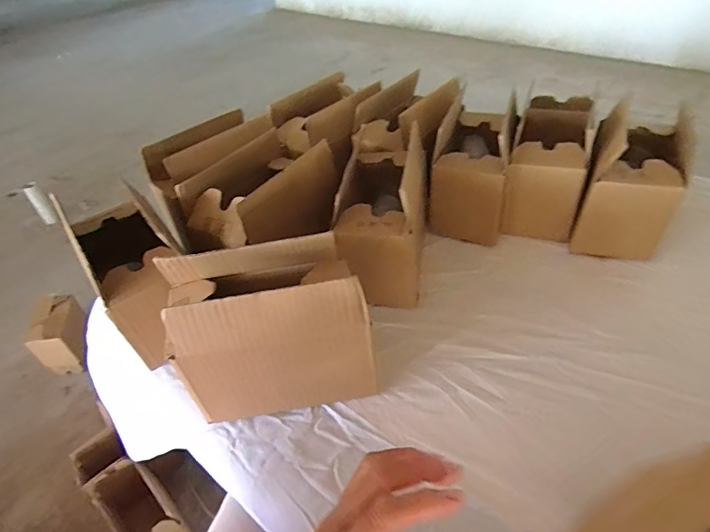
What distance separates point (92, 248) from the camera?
20.77 inches

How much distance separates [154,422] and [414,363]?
26.31 inches

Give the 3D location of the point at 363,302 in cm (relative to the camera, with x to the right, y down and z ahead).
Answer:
(0.7, 3.1, 37.2)

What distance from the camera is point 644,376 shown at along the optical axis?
0.456 m

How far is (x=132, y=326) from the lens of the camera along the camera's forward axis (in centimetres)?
46.4

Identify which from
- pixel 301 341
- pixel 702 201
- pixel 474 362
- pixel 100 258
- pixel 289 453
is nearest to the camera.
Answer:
pixel 301 341

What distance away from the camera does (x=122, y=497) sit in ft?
3.122

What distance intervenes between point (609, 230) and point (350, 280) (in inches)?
15.08

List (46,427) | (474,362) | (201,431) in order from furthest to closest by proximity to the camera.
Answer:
(46,427), (201,431), (474,362)

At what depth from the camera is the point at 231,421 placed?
0.455m

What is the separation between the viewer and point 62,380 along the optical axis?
131.4cm

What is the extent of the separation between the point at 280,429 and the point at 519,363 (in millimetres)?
260

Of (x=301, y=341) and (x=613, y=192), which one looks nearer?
(x=301, y=341)

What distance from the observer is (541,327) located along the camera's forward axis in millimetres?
509

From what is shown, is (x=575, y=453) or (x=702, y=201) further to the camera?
(x=702, y=201)

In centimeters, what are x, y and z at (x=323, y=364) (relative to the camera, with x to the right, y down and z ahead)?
(-2.9, 9.0, 40.6)

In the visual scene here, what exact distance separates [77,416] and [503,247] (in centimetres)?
122.9

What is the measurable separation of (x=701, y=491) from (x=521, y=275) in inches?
14.23

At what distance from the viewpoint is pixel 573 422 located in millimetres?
424

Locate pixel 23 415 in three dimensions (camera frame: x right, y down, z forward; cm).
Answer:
(-91.4, 41.1, 123.4)

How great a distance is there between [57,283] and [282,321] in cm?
189.7

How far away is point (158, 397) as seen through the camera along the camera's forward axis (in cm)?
89.3

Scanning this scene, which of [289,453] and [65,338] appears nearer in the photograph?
[289,453]
